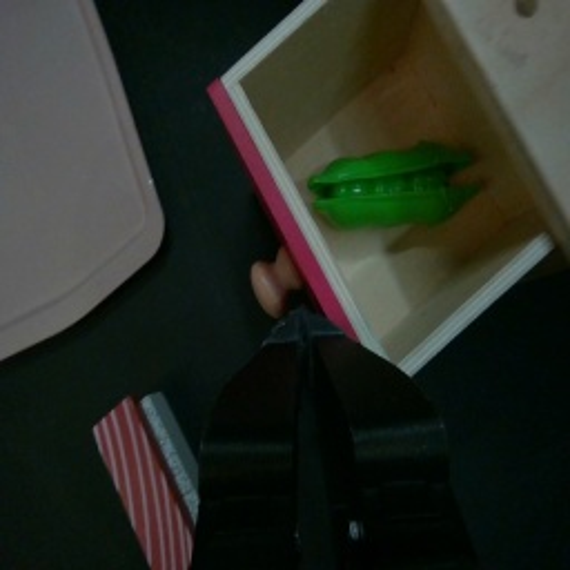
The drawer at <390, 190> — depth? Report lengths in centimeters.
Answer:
Approximately 18.7 cm.
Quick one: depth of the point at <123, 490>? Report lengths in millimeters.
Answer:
Its depth is about 189 mm.
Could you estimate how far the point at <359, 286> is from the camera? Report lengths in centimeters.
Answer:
Maybe 21.7 cm.
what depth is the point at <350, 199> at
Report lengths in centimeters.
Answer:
It's 18.8 cm away.
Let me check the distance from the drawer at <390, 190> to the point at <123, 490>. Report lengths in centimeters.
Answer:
It's about 19.0 cm.
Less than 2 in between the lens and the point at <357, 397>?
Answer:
No.
